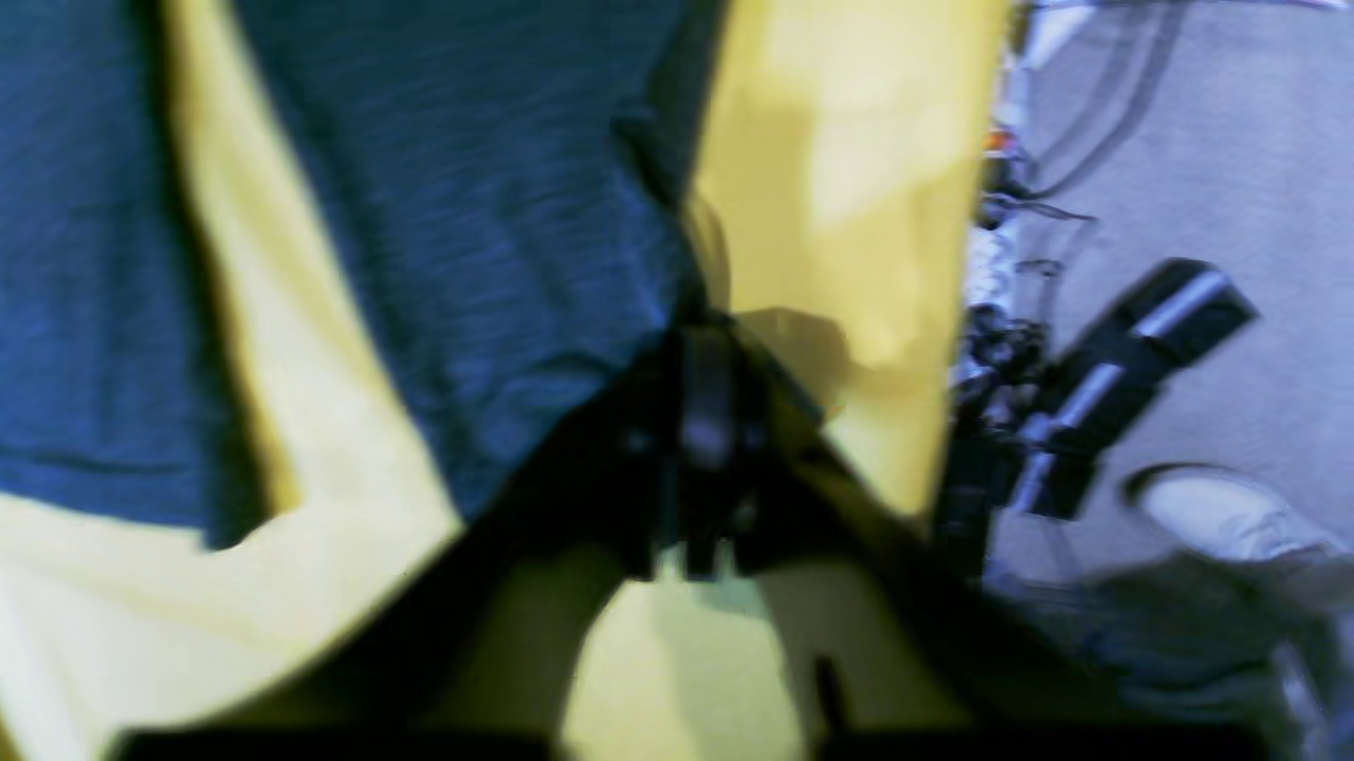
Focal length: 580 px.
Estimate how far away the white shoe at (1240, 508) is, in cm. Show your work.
Actual span ≈ 11.7 cm
Endpoints: (1219, 561), (1253, 479)
Apparent span = sqrt((1253 - 1219)^2 + (561 - 479)^2) = 89 px
Distance from the camera = focal length * actual span / apparent span = 580 * 11.7 / 89 = 76.2 cm
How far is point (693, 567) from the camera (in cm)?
10.1
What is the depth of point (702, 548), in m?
0.099
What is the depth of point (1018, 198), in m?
0.729
